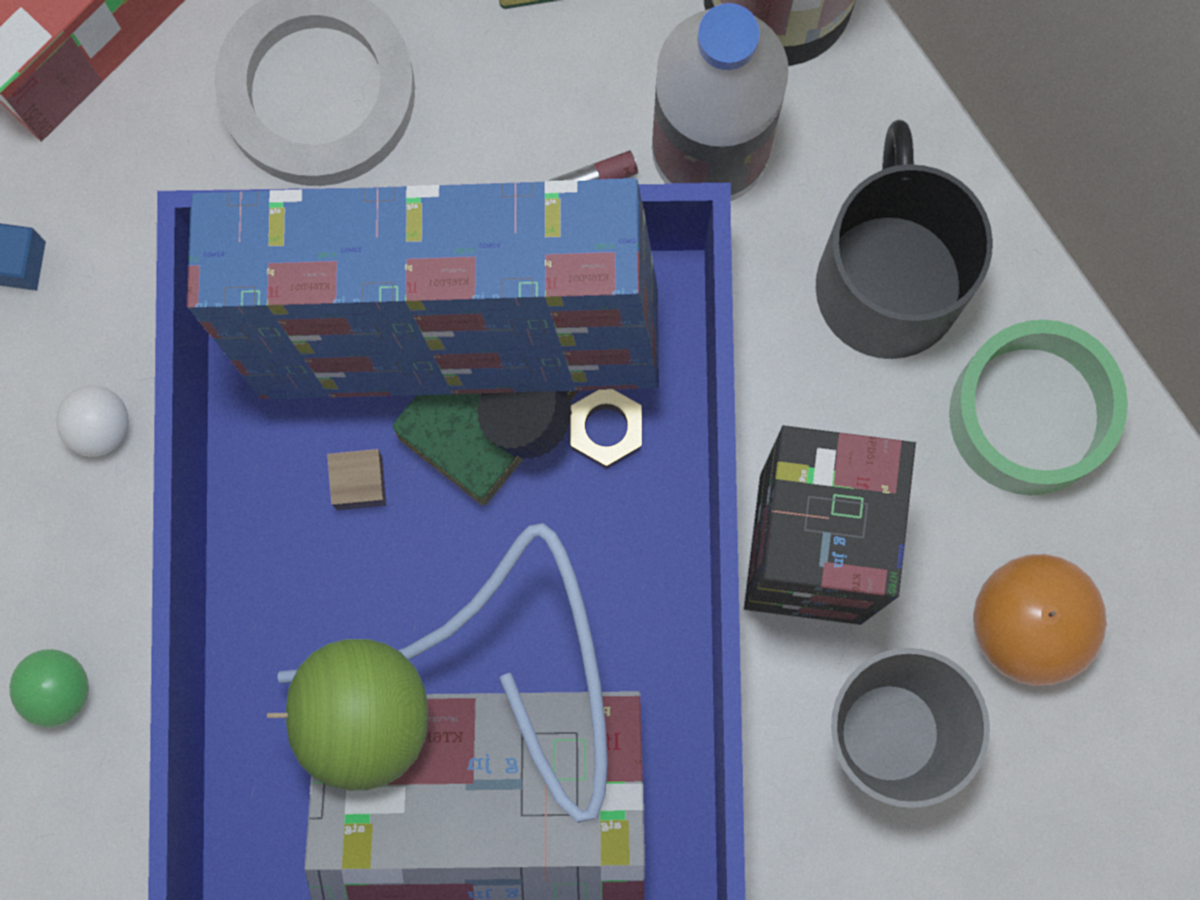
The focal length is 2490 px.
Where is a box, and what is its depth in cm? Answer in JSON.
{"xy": [830, 525], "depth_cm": 121.4}
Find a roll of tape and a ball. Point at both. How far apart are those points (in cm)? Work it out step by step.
Roll of tape: pixel (336, 153), depth ≈ 140.5 cm
Ball: pixel (92, 420), depth ≈ 136.7 cm
Gap in the image plane ≈ 19.9 cm
Depth gap = 140.5 − 136.7 = 3.8 cm
Total distance = √(gap in the image plane² + depth gap²) = √(19.9² + 3.8²) = 20.3 cm
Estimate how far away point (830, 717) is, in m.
1.382
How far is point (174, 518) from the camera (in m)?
1.289
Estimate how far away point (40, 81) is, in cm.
136.3
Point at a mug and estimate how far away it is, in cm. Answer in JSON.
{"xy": [902, 255], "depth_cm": 141.6}
